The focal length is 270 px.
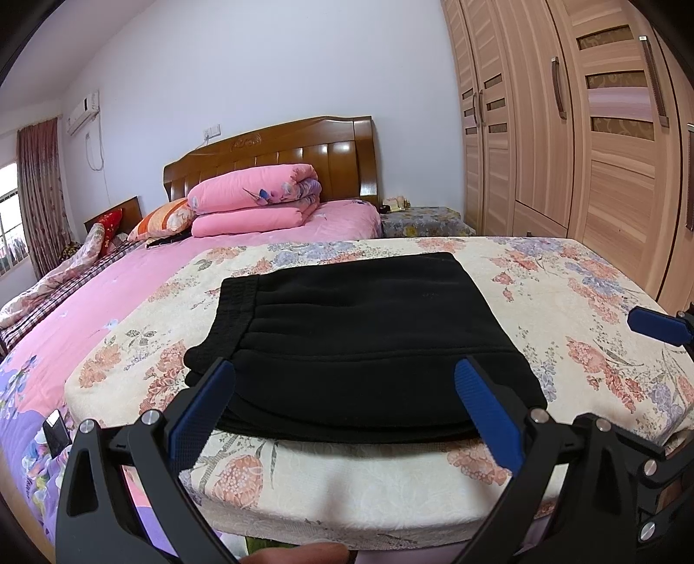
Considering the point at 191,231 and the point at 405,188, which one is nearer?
the point at 191,231

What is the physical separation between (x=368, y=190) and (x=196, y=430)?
1731 mm

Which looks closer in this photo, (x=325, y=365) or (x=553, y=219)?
(x=325, y=365)

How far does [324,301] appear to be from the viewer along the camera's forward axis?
29.6 cm

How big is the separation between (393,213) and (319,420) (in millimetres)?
1599

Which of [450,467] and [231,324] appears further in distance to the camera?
[231,324]

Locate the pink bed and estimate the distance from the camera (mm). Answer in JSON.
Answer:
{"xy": [143, 278], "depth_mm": 895}

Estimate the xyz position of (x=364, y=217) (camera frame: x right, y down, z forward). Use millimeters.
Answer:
(87, -334, 1287)

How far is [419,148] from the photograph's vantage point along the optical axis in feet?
5.19

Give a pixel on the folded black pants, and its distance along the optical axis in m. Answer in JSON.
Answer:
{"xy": [356, 343], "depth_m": 0.217}

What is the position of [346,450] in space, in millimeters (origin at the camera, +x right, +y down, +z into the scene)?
(0, 135, 192)

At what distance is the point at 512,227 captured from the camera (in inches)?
39.36

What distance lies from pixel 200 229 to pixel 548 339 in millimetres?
1497

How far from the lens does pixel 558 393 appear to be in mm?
191

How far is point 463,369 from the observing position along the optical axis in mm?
102

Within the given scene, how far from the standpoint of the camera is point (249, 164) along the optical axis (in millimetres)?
1660

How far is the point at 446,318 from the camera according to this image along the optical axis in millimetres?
248

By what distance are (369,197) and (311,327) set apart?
5.073 ft

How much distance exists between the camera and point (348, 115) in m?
1.54
